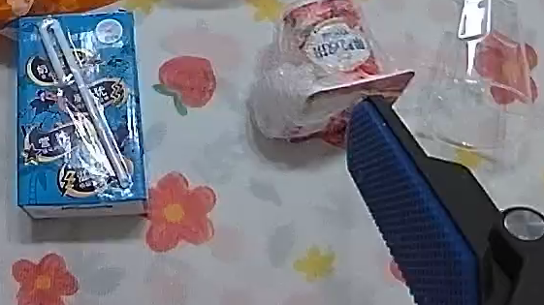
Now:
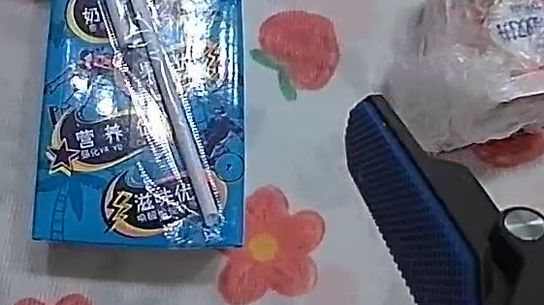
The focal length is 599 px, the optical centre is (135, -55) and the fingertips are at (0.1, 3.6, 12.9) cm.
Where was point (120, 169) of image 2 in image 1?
[67, 158]
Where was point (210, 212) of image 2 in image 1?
[123, 179]
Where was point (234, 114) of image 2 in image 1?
[133, 119]
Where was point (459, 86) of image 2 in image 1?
[282, 90]
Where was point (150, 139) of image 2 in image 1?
[83, 138]
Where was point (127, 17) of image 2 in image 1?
[64, 68]
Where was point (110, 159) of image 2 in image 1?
[60, 152]
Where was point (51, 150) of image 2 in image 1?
[24, 151]
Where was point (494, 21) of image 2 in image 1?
[310, 46]
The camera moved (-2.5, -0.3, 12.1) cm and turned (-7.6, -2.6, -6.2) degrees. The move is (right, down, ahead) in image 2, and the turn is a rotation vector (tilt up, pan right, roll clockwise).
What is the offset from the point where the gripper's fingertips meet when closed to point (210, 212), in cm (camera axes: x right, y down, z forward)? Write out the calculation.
In image 1: (123, 179)
Lens distortion: significant, but it mostly cancels in the depth
With the camera's turn undone = (123, 179) rotated by (7.6, 2.6, 6.2) degrees = (130, 90)
Parallax in y = 90 − 212 = -122 px
Pixels from centre = 90 − (-55) = 145 px
Depth = (focal length × move down − pixels from centre × move ahead) ÷ parallax = (599 × (-0.3) − 145 × 12.1) ÷ (-122) = (-179.7 − 1754.5) ÷ (-122) = -1934.2 ÷ (-122) = 15.9 cm
Right of the camera ≈ 2.2 cm
Down from the camera ≈ 7.7 cm
From the fingertips = (right, down, depth) − fingertips = (2.2, 7.7, 15.9) − (0.1, 3.6, 12.9) = (2.1, 4.1, 3.0) cm
Between the fingers? no
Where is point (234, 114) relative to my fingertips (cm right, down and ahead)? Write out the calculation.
In image 1: (133, 119)
Lens distortion: small
With the camera's turn undone = (133, 119) rotated by (7.6, 2.6, 6.2) degrees = (146, 36)
Parallax in x = 146 − 234 = -88 px
Pixels from centre = 146 − 135 = 11 px
Depth = (focal length × move right − pixels from centre × move ahead) ÷ parallax = (599 × (-2.5) − 11 × 12.1) ÷ (-88) = (-1497.5 − 133.1) ÷ (-88) = -1630.6 ÷ (-88) = 18.5 cm
Right of the camera ≈ 3.2 cm
Down from the camera ≈ 5.5 cm
From the fingertips = (right, down, depth) − fingertips = (3.2, 5.5, 18.5) − (0.1, 3.6, 12.9) = (3.1, 1.9, 5.6) cm
Between the fingers? no
